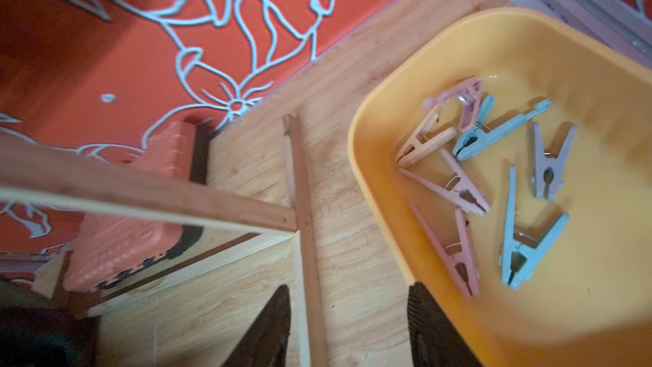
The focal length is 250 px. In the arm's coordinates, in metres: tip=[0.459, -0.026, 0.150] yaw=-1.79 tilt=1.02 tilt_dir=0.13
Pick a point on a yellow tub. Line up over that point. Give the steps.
Yellow tub: pixel (622, 246)
Spot straight below the gripper: (433, 293)
Error right in the image ≈ 0.120 m
Error up in the image ≈ 0.026 m
Image right, in the arm's axes = (cos(yaw), sin(yaw)) = (cos(-1.79), sin(-1.79)) = (-0.217, -0.976)
Image up, in the arm's axes = (-sin(yaw), cos(yaw)) = (0.976, -0.217)
Move = error right × image right + error up × image up = 0.120 × (-0.217, -0.976) + 0.026 × (0.976, -0.217) = (-0.001, -0.123) m
New position = tip + move = (0.459, -0.026) + (-0.001, -0.123) = (0.458, -0.149) m
Length of the move = √((-0.001)² + (-0.123)²) = 0.123 m
Already lined up (within 0.02 m)? 0.123 ≥ 0.02, so no
